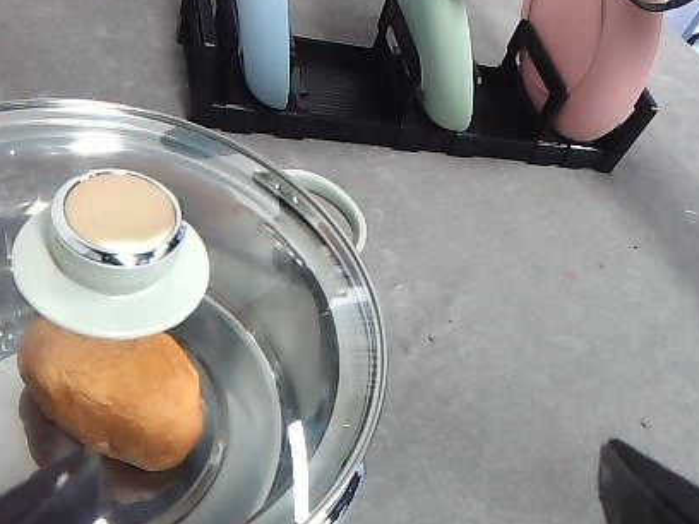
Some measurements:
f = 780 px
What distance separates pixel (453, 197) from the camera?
About 662 mm.

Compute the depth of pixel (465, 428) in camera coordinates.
About 510 mm.

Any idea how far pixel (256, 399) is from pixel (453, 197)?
About 302 mm.

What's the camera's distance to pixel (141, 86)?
About 630 mm.

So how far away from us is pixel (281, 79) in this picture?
About 566 mm.

